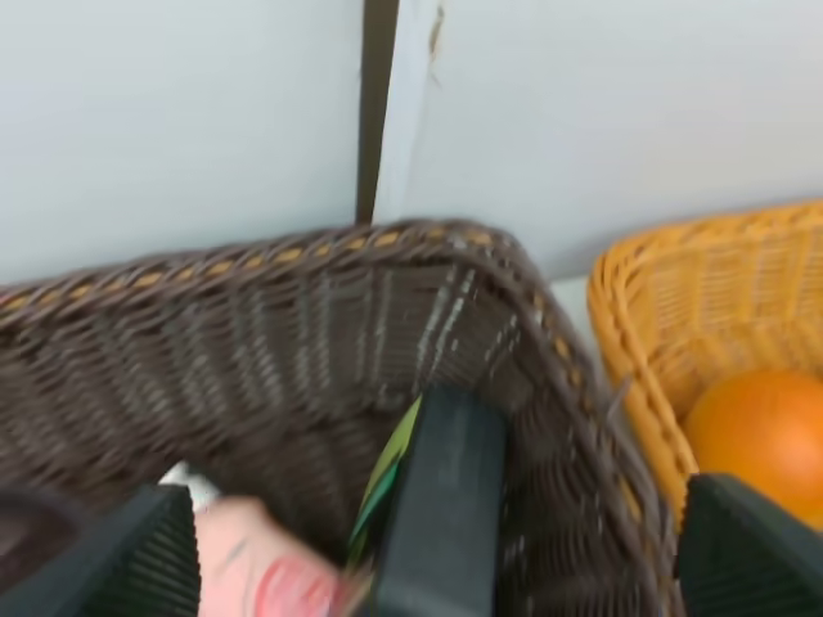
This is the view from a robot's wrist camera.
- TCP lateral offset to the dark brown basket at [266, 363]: left by 6.9 centimeters
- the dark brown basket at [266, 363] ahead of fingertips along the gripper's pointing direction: 20.7 centimeters
